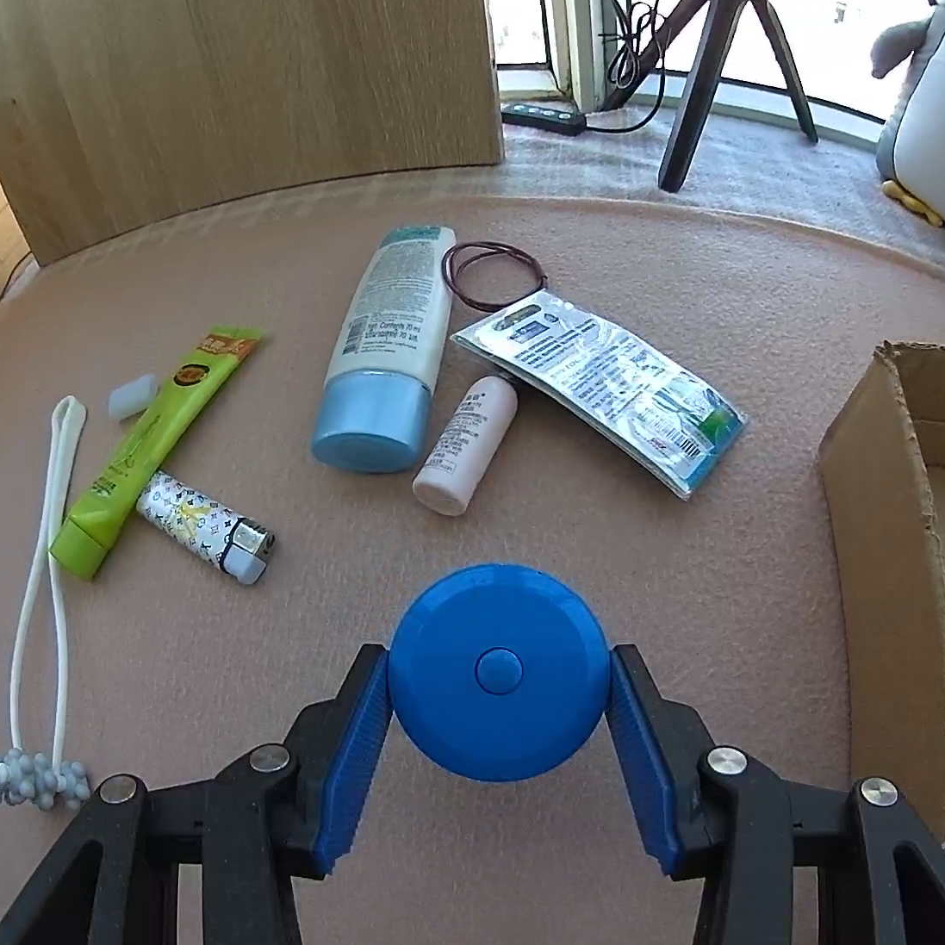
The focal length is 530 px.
Operator: If the white eraser is ranked as more distant from the camera than the round blue disc, is that ranking wrong or correct?
Robot: correct
Operator: Suppose the robot picks up the patterned lighter, then the small pink bottle at (469,444). Which way does its hand move between the picks, left or right?
Robot: right
Operator: Horizontally speaking, is the green tube between the round blue disc and the left edge of the image?
Robot: yes
Operator: When the wrist drifts left in the image from above the green tube, is it going toward or away from the round blue disc?
Robot: away from
Operator: If you push the patterned lighter toward the centre of the photo, on which side of it are you, left or right?
Robot: left
Operator: If a robot asked for the rightmost of the small pink bottle at (469,444) and the white eraser picked the small pink bottle at (469,444), did it make a mistake?
Robot: no
